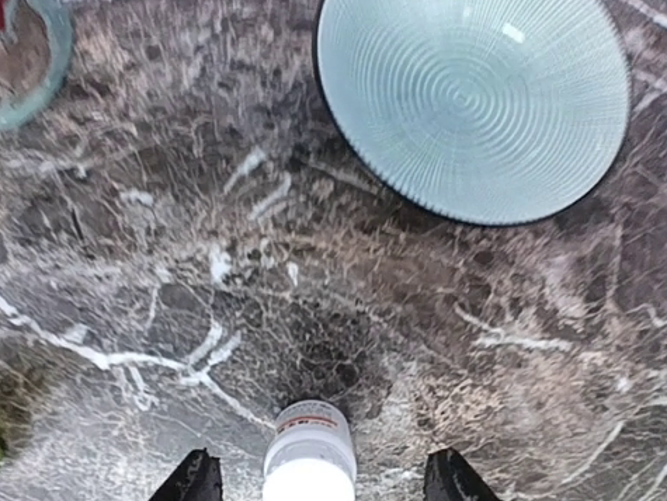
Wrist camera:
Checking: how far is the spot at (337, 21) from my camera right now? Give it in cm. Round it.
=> 14 centimetres
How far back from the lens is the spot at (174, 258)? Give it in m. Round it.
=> 0.19 metres
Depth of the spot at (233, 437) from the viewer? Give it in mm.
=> 195 millimetres
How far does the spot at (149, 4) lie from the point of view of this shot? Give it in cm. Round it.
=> 19 centimetres
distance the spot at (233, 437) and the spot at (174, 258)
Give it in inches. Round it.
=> 3 inches
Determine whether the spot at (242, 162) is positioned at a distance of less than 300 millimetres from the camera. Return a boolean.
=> True
